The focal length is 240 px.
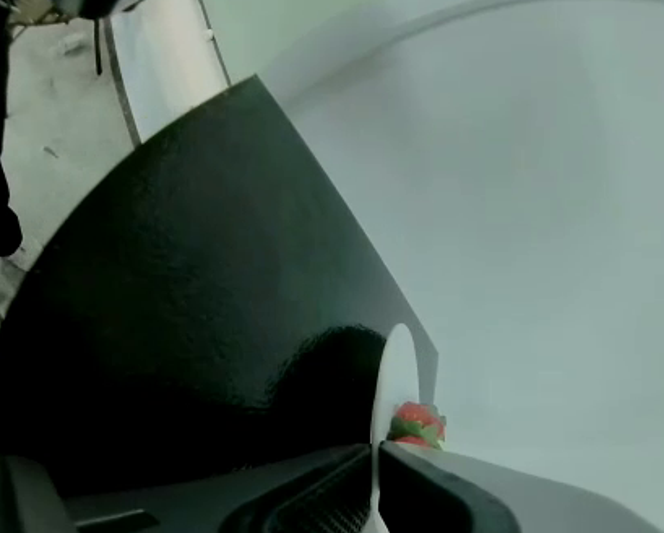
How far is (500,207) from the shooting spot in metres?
0.39

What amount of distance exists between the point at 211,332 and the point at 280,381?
34mm

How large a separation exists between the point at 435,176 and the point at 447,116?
11.0 cm

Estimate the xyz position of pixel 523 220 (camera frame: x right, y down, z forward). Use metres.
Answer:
(0.340, -0.102, 0.369)

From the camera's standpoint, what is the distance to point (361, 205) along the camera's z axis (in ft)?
1.77

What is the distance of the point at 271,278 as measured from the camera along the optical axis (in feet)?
0.34

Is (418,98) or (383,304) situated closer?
(383,304)

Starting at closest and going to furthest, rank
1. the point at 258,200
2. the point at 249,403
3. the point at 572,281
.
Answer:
the point at 249,403 → the point at 258,200 → the point at 572,281

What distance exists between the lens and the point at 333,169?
54.3 cm

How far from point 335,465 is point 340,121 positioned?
1.842 feet

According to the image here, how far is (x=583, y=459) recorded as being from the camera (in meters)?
0.27

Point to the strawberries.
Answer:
(418, 426)

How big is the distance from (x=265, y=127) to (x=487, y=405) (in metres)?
0.76

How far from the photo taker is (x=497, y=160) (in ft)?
1.19

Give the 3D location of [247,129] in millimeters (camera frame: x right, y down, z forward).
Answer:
(-38, -61, 106)

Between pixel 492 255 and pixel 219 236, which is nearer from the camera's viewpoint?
pixel 219 236

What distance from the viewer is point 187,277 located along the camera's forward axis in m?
0.08

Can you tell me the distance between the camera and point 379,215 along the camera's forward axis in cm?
52.7
